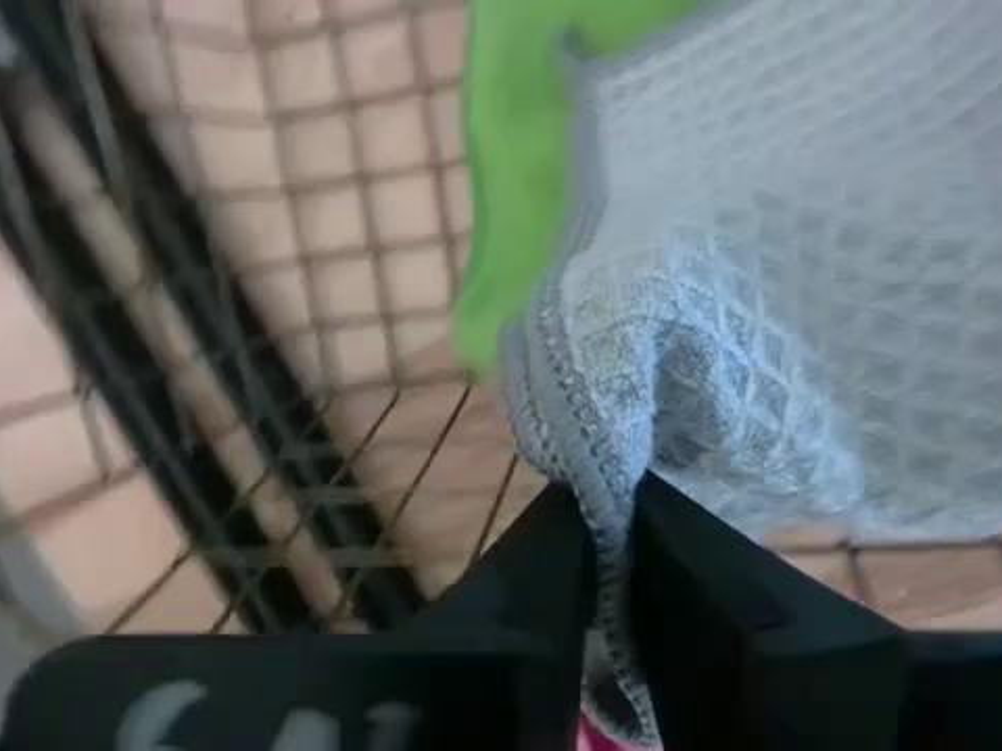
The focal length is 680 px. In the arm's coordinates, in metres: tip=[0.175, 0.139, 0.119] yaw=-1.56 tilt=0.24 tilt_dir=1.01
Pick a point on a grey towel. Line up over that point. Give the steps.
Grey towel: pixel (598, 470)
Going straight down, the gripper lands at: (645, 357)
Gap right in the image ≈ 0.002 m
Gap up in the image ≈ 0.012 m (measured parallel to the ground, though from here the point appears below the landing spot)
Image right, in the arm's axes = (cos(yaw), sin(yaw)) = (cos(-1.56), sin(-1.56)) = (0.011, -1.000)
Image up, in the arm's axes = (-sin(yaw), cos(yaw)) = (1.000, 0.011)
Move = gap right × image right + gap up × image up = 0.002 × (0.011, -1.000) + 0.012 × (1.000, 0.011) = (0.012, -0.002) m
Target = tip + move = (0.175, 0.139) + (0.012, -0.002) = (0.187, 0.137) m
Length of the move = √(0.012² + (-0.002)²) = 0.012 m
Lined up before moving (within 0.02 m)? 0.012 < 0.02, so yes
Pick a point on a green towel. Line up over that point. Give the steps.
Green towel: pixel (520, 144)
Going straight down, the gripper lands at: (645, 357)
Gap right in the image ≈ -0.039 m
Gap up in the image ≈ 0.069 m
Image right, in the arm's axes = (cos(yaw), sin(yaw)) = (cos(-1.56), sin(-1.56)) = (0.011, -1.000)
Image up, in the arm's axes = (-sin(yaw), cos(yaw)) = (1.000, 0.011)
Move = gap right × image right + gap up × image up = -0.039 × (0.011, -1.000) + 0.069 × (1.000, 0.011) = (0.069, 0.040) m
Target = tip + move = (0.175, 0.139) + (0.069, 0.040) = (0.244, 0.179) m
Length of the move = √(0.069² + 0.040²) = 0.080 m
Lined up before moving (within 0.02 m)? 0.080 ≥ 0.02, so no
